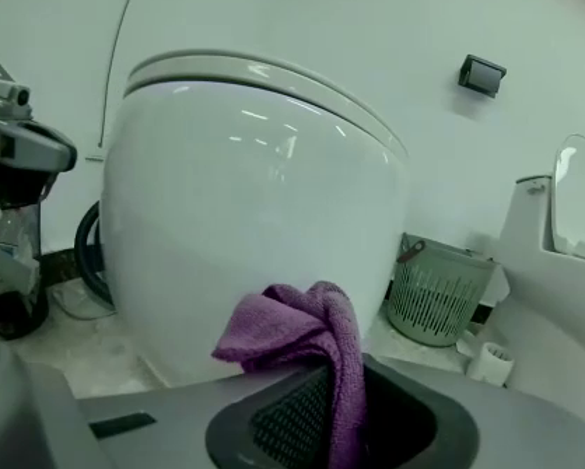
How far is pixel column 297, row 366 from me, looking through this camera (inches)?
3.6

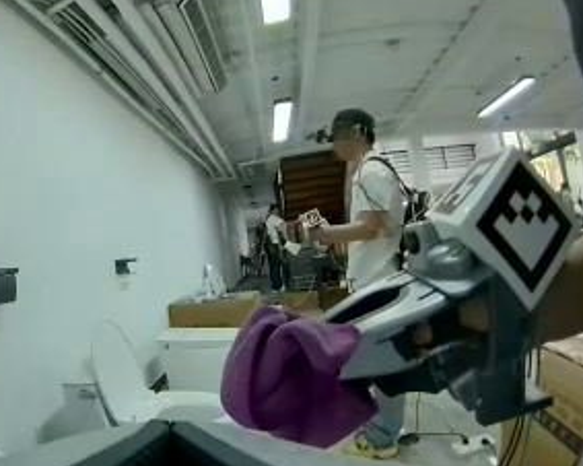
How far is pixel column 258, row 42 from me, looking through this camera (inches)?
107.1

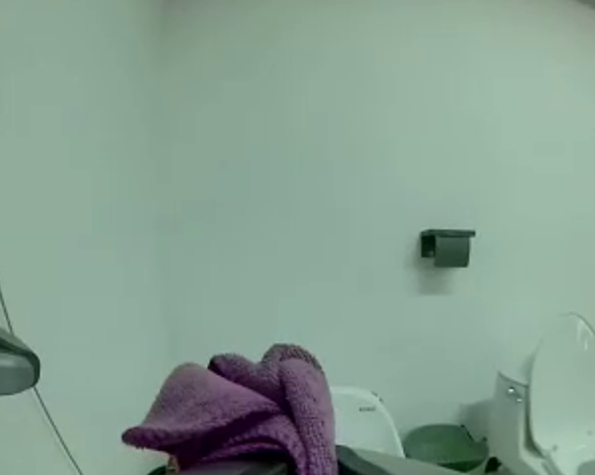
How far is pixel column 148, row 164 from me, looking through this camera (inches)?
46.0

